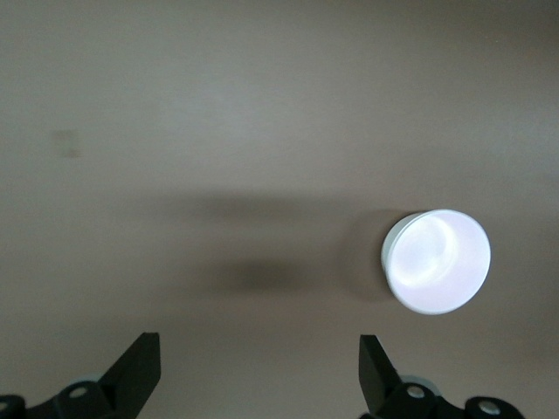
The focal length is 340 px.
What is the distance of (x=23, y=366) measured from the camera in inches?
15.54

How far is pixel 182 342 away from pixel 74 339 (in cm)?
12.4

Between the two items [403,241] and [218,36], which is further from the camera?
[403,241]

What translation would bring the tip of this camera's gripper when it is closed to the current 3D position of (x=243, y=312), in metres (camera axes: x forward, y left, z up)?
(0.250, 0.037, -0.060)

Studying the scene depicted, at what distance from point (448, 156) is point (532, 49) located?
15.7 centimetres

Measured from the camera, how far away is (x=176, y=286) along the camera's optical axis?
399 mm

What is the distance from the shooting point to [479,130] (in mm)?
407

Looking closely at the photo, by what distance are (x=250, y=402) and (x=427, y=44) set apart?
0.489 metres

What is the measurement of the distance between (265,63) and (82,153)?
22.1cm

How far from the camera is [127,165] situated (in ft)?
1.215

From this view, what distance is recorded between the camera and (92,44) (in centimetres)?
34.6

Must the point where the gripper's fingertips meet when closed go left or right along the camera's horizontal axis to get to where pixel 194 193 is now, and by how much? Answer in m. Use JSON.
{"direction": "left", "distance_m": 0.089}

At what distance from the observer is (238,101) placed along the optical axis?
14.64 inches

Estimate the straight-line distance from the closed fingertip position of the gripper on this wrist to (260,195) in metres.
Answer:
0.243

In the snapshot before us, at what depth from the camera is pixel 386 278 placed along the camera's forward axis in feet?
1.322

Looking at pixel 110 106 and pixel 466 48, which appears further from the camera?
pixel 466 48

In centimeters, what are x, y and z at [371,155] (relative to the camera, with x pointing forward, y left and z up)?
(39.8, -10.5, 6.8)

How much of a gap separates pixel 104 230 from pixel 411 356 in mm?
418

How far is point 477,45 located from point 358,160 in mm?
191

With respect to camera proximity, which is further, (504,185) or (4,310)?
(504,185)

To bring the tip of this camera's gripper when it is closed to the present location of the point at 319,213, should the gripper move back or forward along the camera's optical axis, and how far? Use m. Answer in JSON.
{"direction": "forward", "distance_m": 0.239}

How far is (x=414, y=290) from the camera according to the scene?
416mm

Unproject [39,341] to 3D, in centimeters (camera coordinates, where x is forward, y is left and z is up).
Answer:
(39.2, 28.3, -15.0)

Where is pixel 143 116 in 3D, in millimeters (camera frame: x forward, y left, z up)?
(364, 150, 105)

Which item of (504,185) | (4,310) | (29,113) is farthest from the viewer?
(504,185)

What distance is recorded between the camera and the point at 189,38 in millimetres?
356

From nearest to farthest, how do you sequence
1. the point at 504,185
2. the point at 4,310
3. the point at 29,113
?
the point at 29,113 < the point at 4,310 < the point at 504,185
